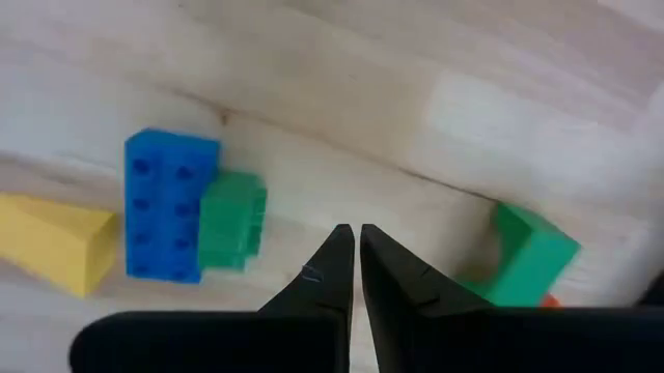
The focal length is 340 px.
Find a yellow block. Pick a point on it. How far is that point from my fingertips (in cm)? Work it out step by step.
Where the fingertips would meet: at (362, 242), depth ≈ 10.9 cm
Yellow block: at (58, 236), depth ≈ 13.9 cm
Ahead = object depth − fingertip depth = 13.9 − 10.9 = 3.0 cm
Right of the fingertips ≈ -12.4 cm
Down from the fingertips ≈ 0.3 cm
Total distance = √(ahead² + right² + down²) = √(3.0² + (-12.4)² + 0.3²) = 12.8 cm
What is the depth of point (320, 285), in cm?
6.6
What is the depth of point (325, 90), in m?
0.14
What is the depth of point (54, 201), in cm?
15.2
